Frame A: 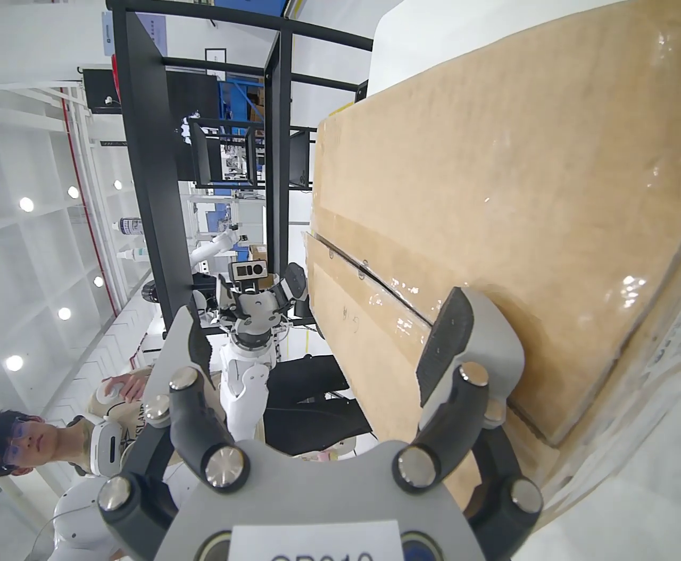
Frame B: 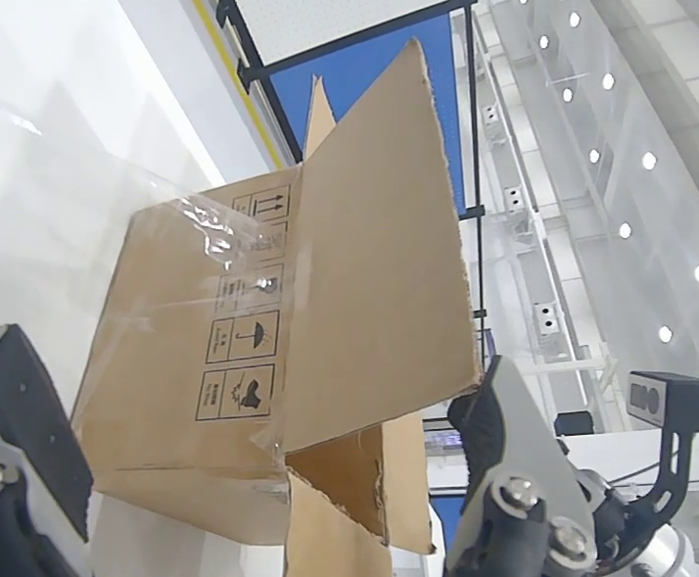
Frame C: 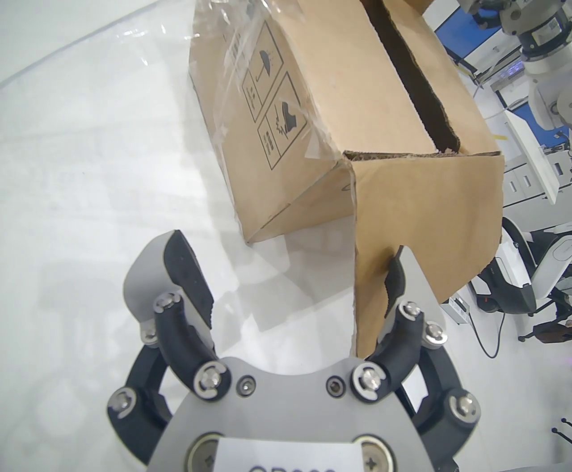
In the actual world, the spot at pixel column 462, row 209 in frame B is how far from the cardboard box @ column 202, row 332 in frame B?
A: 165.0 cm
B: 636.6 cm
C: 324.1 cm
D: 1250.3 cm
C: 324.1 cm
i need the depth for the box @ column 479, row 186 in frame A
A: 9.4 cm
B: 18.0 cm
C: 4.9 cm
A: 9.4 cm
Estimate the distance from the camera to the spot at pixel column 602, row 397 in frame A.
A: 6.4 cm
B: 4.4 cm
A: 6.4 cm
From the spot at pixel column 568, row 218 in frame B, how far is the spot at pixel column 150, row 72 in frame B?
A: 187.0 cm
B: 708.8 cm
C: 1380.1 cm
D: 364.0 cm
B: 708.8 cm
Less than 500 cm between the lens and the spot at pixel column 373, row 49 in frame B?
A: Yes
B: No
A: Yes
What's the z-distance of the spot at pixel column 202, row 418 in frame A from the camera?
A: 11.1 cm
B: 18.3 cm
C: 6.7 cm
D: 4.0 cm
C: 6.7 cm
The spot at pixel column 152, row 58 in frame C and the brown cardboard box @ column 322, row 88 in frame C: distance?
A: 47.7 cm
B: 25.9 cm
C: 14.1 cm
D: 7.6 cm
B: 25.9 cm
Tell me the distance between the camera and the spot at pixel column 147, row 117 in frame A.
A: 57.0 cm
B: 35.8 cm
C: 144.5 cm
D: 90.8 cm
A: 57.0 cm
